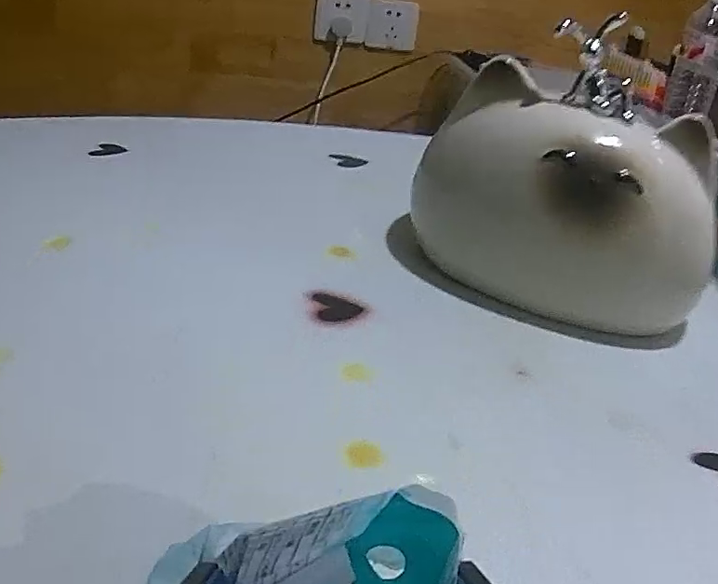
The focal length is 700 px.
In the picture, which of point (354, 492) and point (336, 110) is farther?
point (336, 110)

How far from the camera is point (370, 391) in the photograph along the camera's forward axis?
28.4 cm

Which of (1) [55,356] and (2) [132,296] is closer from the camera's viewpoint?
(1) [55,356]

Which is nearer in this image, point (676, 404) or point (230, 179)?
point (676, 404)

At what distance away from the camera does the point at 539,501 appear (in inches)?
9.50

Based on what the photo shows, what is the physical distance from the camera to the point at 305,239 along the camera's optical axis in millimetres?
399

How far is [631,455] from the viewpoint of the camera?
27.1cm

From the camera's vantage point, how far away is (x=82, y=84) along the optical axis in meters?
1.09

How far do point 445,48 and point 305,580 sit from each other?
1157 millimetres

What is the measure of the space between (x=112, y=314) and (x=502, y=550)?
0.665ft

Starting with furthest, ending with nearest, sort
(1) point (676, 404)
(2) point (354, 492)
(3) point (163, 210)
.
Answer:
(3) point (163, 210) > (1) point (676, 404) > (2) point (354, 492)

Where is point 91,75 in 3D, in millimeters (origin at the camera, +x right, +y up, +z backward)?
(-448, 386, -1092)

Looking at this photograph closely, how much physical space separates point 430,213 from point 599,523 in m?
0.20

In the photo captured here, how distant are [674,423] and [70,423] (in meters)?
0.26

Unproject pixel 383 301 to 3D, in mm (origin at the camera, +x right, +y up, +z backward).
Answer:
(12, -5, -351)

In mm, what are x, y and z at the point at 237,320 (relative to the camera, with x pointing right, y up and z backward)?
(-56, -13, -316)

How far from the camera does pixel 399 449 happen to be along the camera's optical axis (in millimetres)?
255

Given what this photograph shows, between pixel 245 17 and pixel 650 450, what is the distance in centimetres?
101.7

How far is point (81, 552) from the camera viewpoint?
0.628 ft

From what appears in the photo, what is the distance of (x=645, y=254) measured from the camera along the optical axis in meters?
0.33

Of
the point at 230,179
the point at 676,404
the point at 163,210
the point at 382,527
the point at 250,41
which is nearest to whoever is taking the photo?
the point at 382,527

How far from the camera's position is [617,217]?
0.33 m

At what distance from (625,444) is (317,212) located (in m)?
0.24
